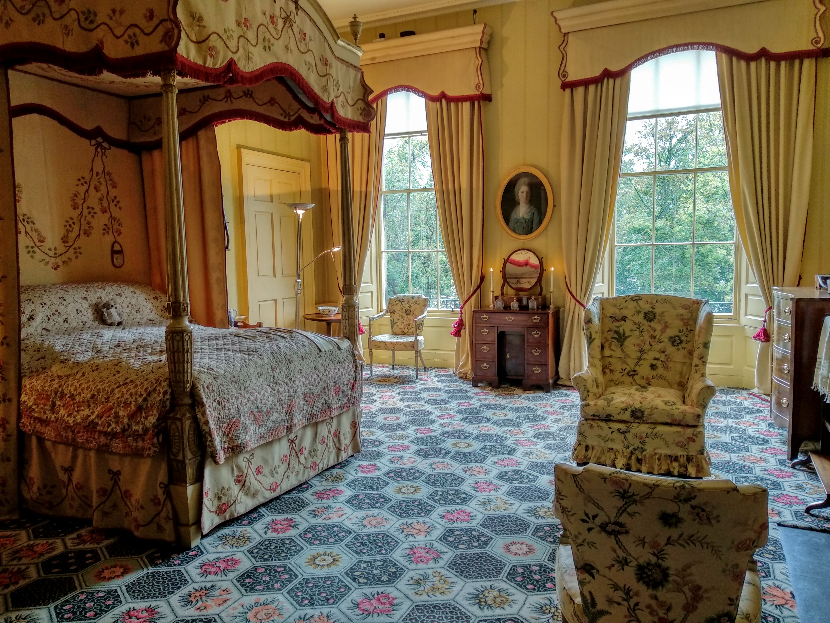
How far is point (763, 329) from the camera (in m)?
5.62
